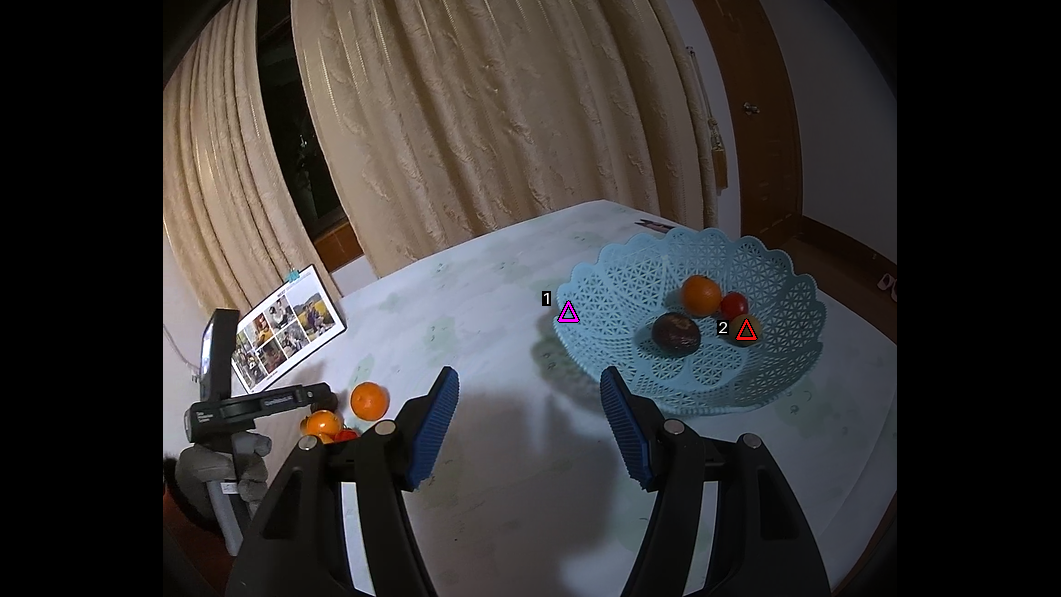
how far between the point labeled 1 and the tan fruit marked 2 14.6 centimetres.
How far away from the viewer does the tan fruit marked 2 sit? 16.7 centimetres.
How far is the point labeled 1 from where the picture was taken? 22.0 centimetres.
